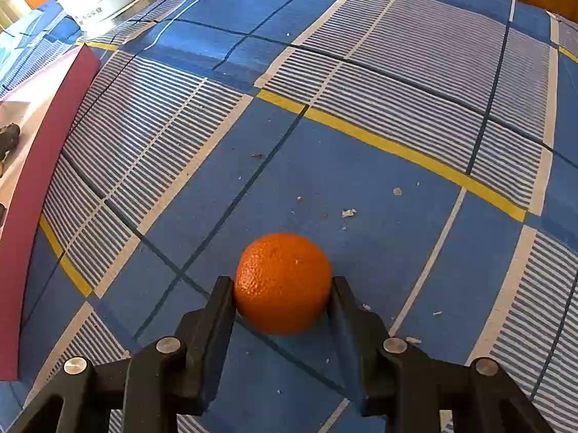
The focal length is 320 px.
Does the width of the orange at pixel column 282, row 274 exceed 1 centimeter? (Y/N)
Y

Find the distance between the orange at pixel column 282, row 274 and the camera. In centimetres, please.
about 10.4 centimeters

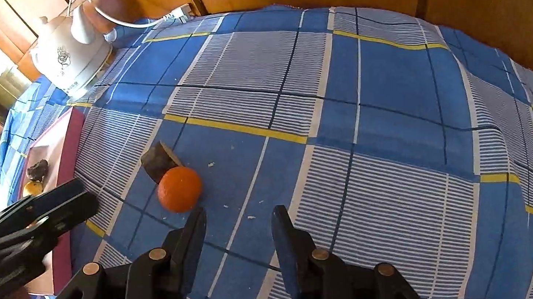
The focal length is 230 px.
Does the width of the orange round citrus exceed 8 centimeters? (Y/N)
N

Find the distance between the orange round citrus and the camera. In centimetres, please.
about 17.3 centimeters

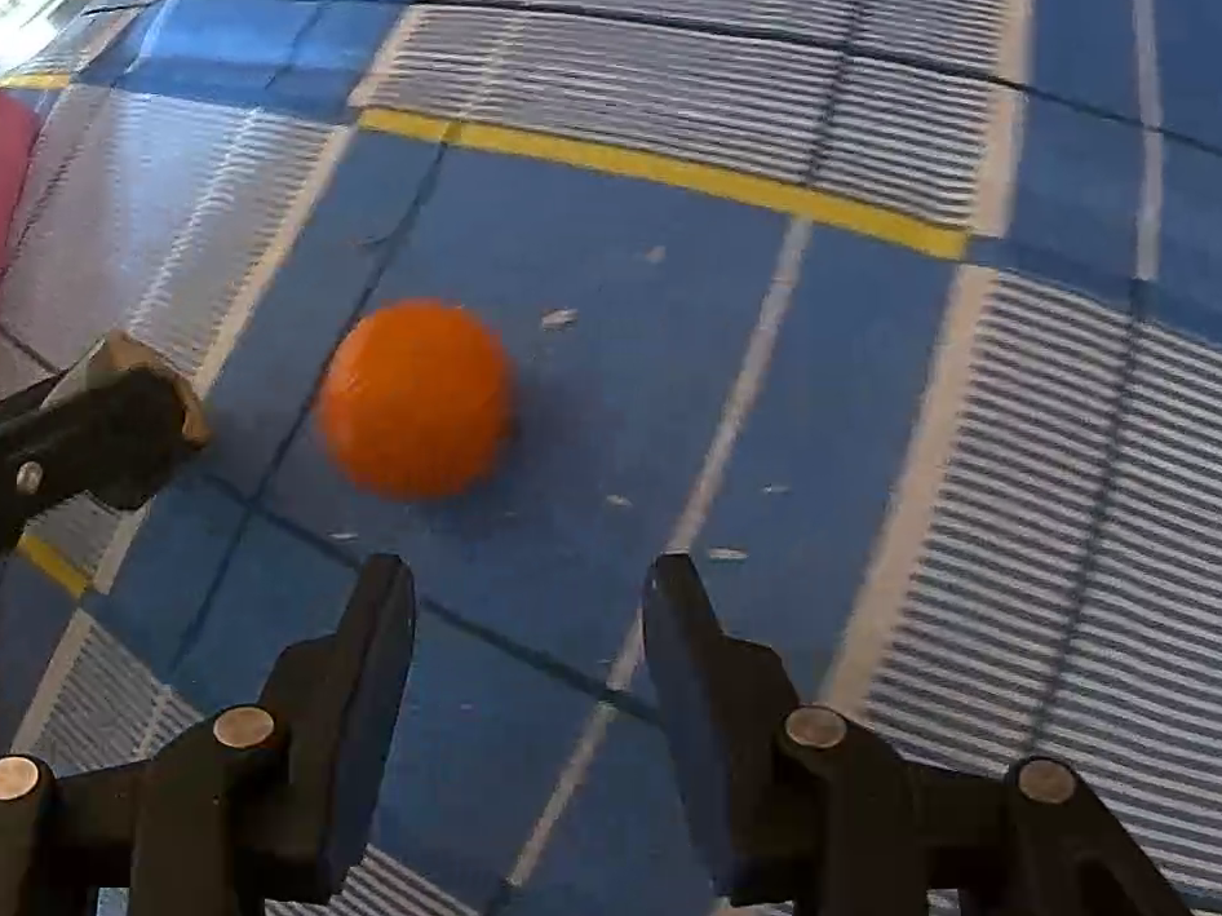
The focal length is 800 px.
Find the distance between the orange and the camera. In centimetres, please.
about 14.1 centimeters

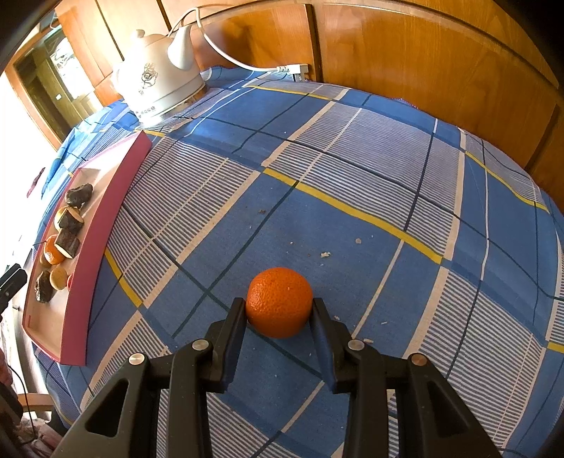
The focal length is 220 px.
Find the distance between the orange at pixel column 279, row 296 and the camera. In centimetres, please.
about 10.4 centimeters

